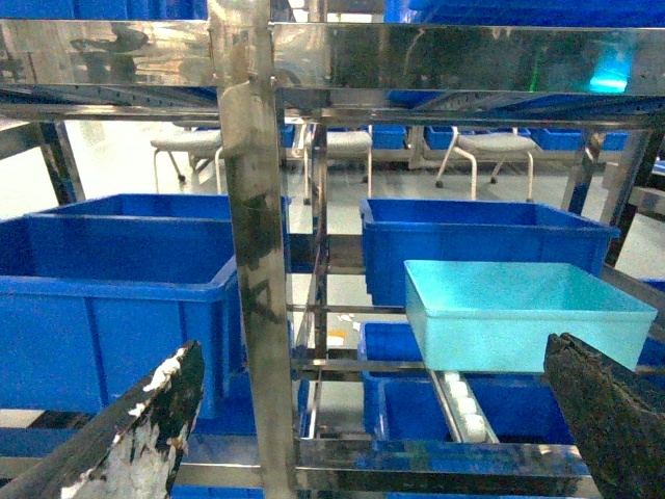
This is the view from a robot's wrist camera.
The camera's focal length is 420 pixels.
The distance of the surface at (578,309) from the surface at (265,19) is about 73.2 centimetres.
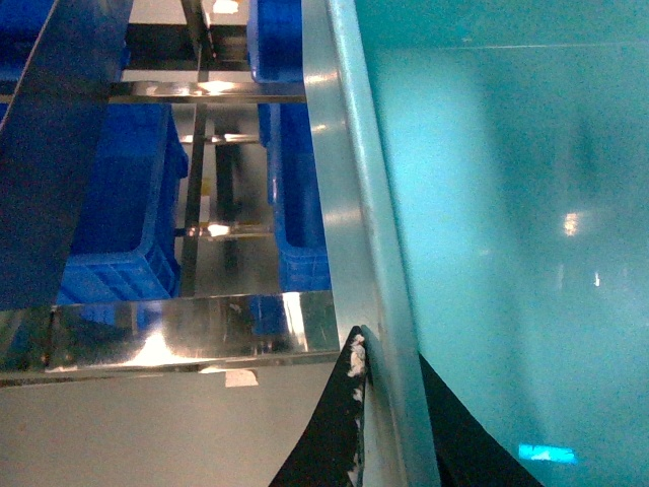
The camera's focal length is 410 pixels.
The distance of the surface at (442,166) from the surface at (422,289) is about 5.3 centimetres.
